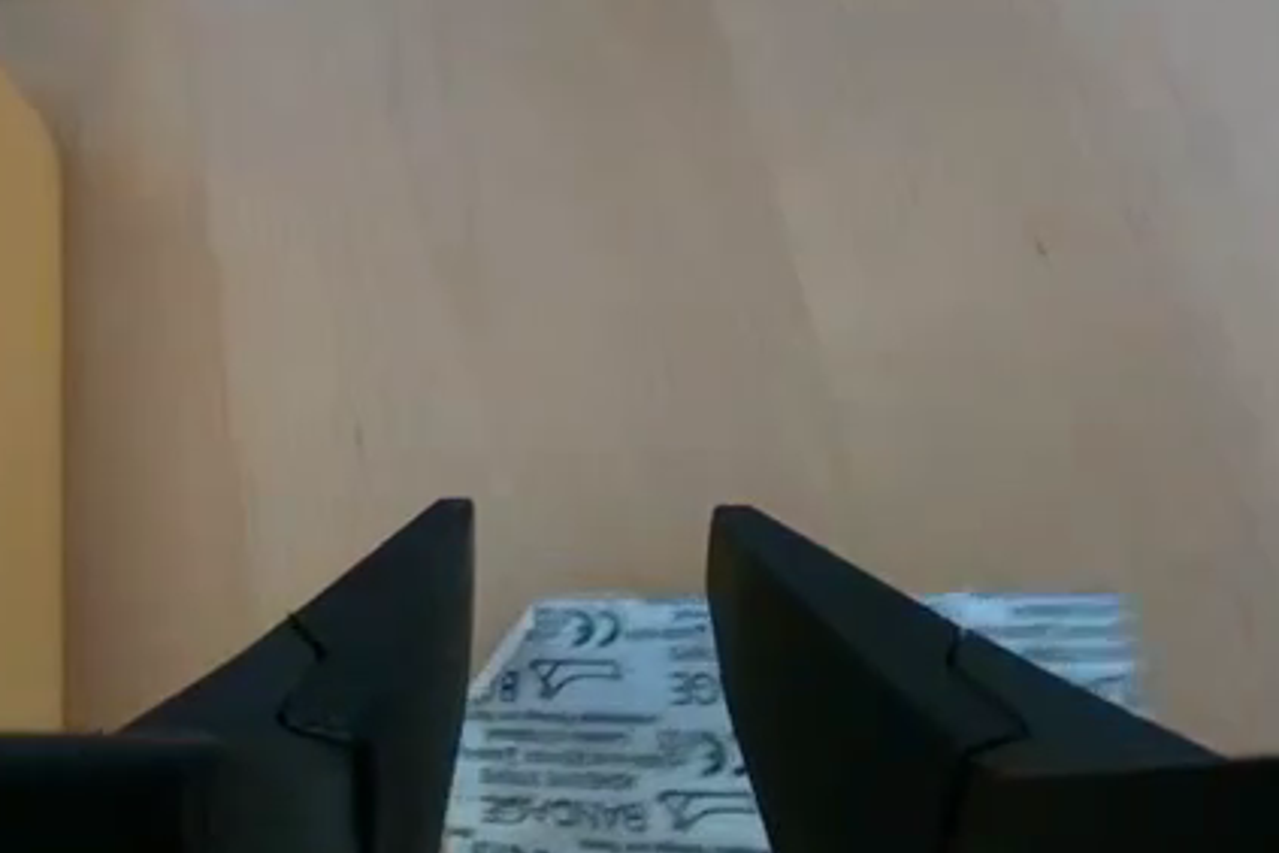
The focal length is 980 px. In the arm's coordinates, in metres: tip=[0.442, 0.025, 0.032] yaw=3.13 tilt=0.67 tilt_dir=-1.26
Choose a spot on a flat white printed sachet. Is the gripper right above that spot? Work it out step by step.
Flat white printed sachet: pixel (588, 706)
Where the gripper would land: (626, 567)
Gap right in the picture ≈ -0.006 m
Gap up in the picture ≈ -0.019 m
Picture right, in the arm's axes = (cos(yaw), sin(yaw)) = (cos(3.13), sin(3.13)) = (-1.000, 0.012)
Picture up, in the arm's axes = (-sin(yaw), cos(yaw)) = (-0.012, -1.000)
Move = gap right · picture right + gap up · picture up = -0.006 · (-1.000, 0.012) + (-0.019) · (-0.012, -1.000) = (0.006, 0.019) m
Goal = tip + move = (0.442, 0.025) + (0.006, 0.019) = (0.448, 0.044) m
Distance to move = √(0.006² + 0.019²) = 0.01992 m
Lined up (within 0.02 m)? 0.01992 < 0.02, so yes
